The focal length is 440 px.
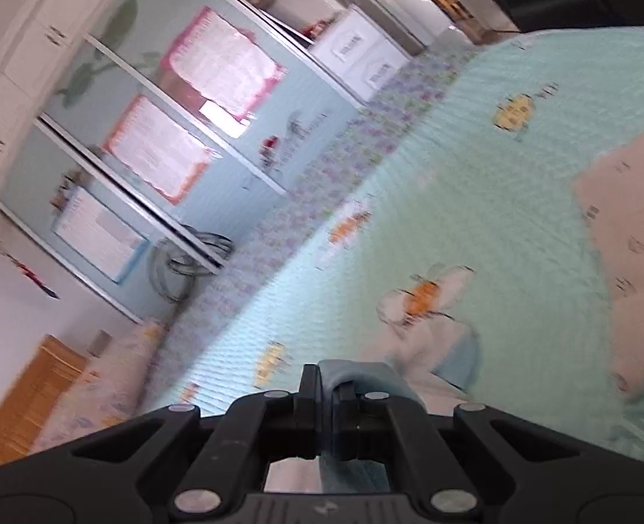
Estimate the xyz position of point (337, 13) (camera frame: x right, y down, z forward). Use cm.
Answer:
(8.9, -148.6, 231.7)

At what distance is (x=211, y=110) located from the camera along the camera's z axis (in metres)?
2.399

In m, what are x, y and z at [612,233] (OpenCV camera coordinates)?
(0.230, -0.024, 0.291)

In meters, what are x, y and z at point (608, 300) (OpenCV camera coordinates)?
(0.205, 0.026, 0.264)

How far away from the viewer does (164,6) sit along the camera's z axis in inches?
83.23

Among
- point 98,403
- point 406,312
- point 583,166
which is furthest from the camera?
point 98,403

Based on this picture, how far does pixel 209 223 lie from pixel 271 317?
1954 mm

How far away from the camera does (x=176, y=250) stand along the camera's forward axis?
107.30 inches

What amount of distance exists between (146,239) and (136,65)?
111.3 centimetres

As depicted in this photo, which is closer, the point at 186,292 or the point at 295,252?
the point at 295,252

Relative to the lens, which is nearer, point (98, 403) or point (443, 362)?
point (443, 362)

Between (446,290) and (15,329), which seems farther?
(15,329)

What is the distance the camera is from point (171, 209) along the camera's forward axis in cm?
264.3

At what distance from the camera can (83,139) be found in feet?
7.895

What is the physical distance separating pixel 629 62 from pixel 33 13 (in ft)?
10.014

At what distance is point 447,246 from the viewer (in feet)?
1.621

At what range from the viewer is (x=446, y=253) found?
1.598ft

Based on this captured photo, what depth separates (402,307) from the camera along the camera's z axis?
491mm

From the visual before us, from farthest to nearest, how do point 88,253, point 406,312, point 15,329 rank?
point 88,253
point 15,329
point 406,312

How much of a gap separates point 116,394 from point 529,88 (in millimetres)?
1621

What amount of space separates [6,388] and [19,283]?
79.9 cm

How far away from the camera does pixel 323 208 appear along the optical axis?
3.614 feet

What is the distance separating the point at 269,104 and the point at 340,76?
438mm
